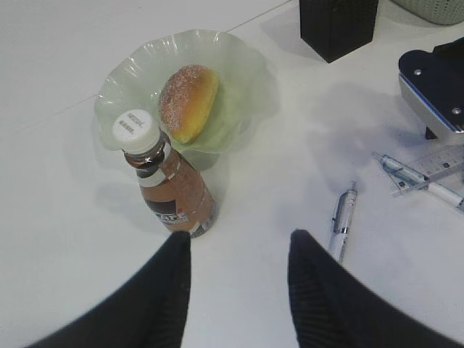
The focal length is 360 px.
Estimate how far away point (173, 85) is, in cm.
41.9
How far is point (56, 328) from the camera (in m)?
0.360
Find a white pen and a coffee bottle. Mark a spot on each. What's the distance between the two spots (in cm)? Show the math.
White pen: at (344, 215), depth ~ 35.7 cm
Coffee bottle: at (176, 193), depth ~ 31.2 cm
Offset in the image plane ~ 16.2 cm
Depth offset = 35.7 - 31.2 = 4.5 cm
Straight-line distance = sqrt(offset in the image plane**2 + depth offset**2) = sqrt(16.2**2 + 4.5**2) = 16.8 cm
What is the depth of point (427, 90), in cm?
25.2
